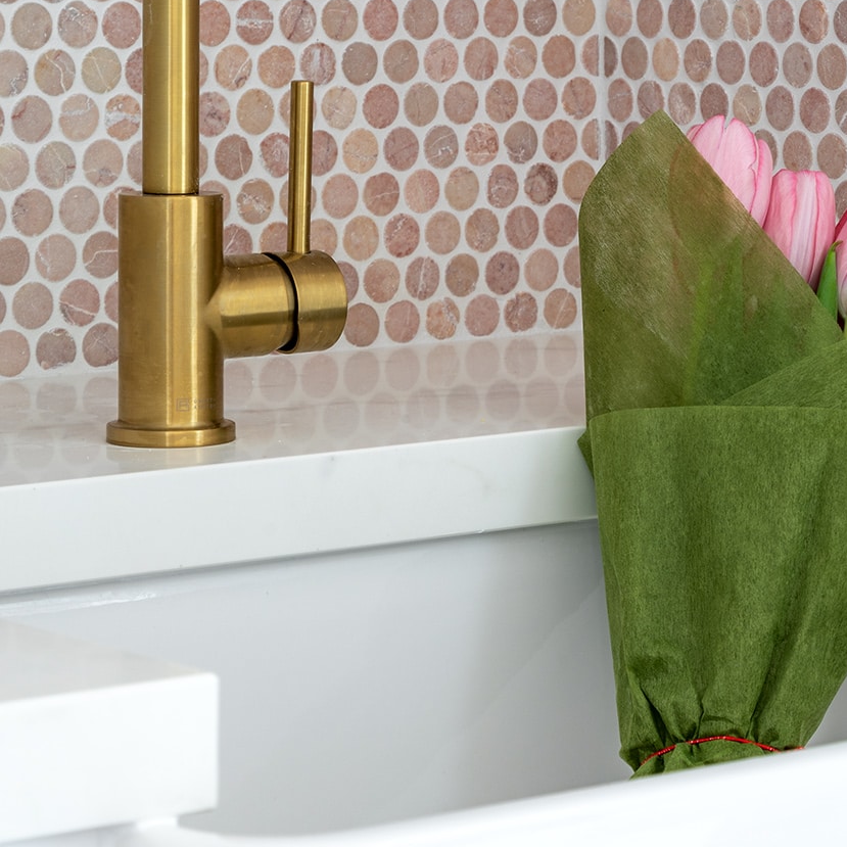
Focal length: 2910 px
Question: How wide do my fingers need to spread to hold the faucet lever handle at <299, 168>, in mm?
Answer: 8 mm.

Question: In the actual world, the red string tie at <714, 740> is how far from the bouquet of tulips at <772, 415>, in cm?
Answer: 12 cm.

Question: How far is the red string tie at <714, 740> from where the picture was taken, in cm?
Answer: 107 cm.

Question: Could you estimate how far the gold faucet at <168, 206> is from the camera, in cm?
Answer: 113 cm.

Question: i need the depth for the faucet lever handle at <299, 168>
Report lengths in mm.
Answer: 1177 mm.

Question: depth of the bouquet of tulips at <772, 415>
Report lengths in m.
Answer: 1.08 m.

